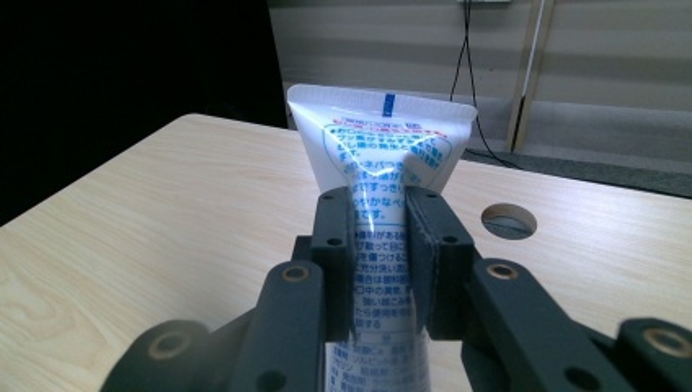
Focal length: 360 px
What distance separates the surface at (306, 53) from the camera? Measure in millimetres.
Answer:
1657 millimetres
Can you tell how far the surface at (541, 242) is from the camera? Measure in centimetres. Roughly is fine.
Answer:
32 centimetres
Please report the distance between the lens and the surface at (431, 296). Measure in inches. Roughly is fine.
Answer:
3 inches
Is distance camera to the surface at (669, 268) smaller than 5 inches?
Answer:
no
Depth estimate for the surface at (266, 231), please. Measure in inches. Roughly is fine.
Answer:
15 inches
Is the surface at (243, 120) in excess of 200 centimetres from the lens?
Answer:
no
